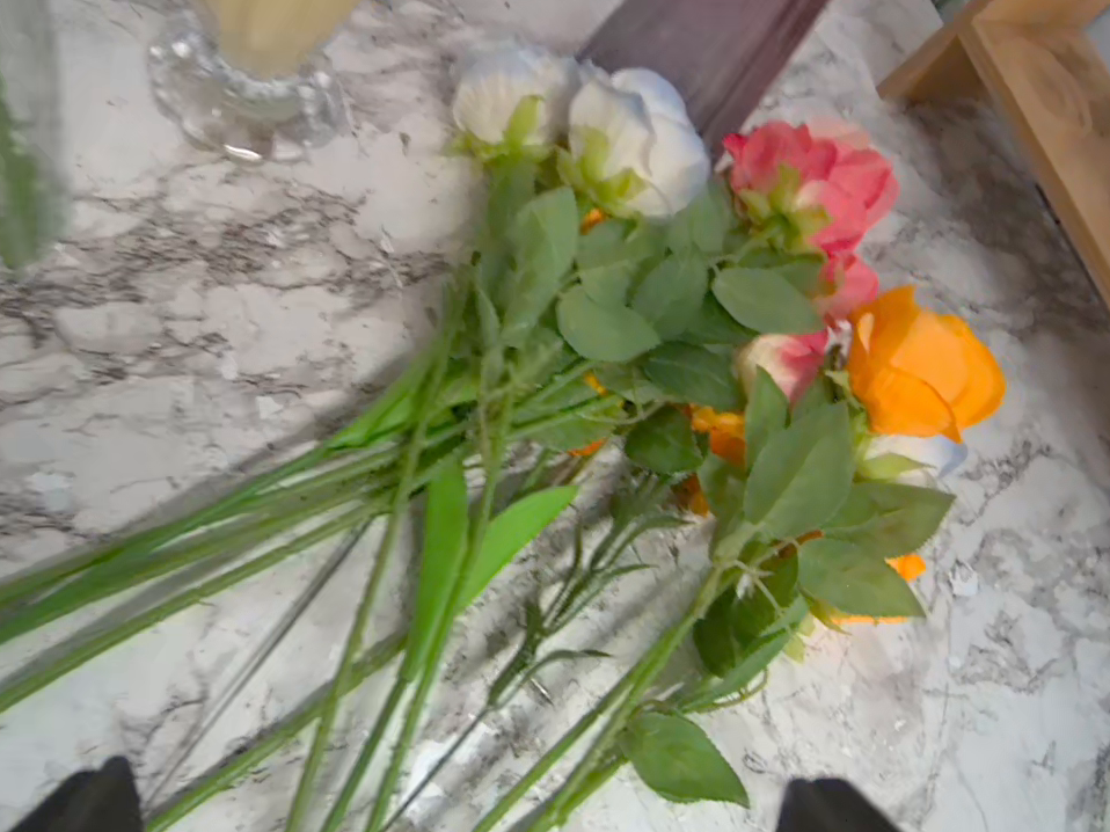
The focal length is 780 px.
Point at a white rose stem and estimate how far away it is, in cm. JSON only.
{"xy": [161, 787], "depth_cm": 27.5}
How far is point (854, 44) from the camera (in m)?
0.65
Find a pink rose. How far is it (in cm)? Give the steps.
Position in the image: (810, 179)
Edges: (757, 130), (866, 232)
Apparent span = sqrt((866 - 757)**2 + (232 - 130)**2) = 149 px
Physical span ~ 7.4 cm
Distance from the camera = focal length * physical span / apparent span = 780 * 7.4 / 149 = 38.7 cm
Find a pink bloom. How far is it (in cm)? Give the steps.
Position in the image: (787, 358)
Edges: (737, 371), (822, 365)
Apparent span = sqrt((822 - 737)**2 + (371 - 365)**2) = 85 px
Physical span ~ 3.9 cm
Distance from the camera = focal length * physical span / apparent span = 780 * 3.9 / 85 = 35.8 cm
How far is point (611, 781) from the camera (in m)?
0.34
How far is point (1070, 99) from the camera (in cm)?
58.0
